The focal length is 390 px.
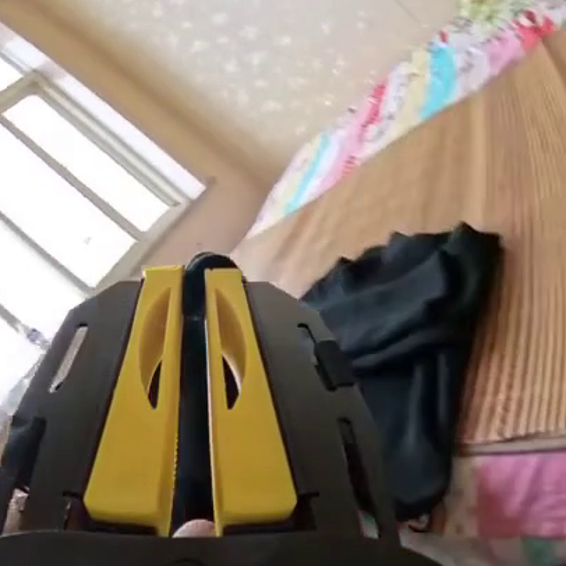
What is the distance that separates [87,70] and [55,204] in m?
0.89

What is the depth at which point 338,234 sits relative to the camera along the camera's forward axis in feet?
2.94

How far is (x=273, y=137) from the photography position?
210.7cm

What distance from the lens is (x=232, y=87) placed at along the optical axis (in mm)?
1958

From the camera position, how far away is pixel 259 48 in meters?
1.73

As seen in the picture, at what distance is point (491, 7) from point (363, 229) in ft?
2.90

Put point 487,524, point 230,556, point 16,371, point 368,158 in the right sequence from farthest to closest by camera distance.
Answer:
point 16,371
point 368,158
point 487,524
point 230,556

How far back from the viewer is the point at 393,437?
37.0 cm

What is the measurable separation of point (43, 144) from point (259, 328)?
2.52 metres

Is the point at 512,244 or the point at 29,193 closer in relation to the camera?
the point at 512,244

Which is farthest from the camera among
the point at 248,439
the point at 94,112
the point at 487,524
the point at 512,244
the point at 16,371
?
the point at 94,112

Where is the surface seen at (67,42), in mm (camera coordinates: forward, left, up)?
(1956, 1292, 1565)

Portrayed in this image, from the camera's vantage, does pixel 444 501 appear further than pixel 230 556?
Yes

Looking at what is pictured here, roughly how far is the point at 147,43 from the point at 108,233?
113.9 cm

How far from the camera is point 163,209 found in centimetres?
226.0

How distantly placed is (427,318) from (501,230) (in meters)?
0.15

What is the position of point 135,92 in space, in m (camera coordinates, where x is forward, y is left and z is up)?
(2.121, 0.857, 1.183)

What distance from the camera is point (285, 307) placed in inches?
4.05

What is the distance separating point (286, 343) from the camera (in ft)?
0.30

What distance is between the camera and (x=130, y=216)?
84.55 inches

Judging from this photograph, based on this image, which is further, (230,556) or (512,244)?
(512,244)

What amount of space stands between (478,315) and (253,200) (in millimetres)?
1978

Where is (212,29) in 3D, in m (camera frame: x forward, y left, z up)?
(1.728, 0.296, 1.282)
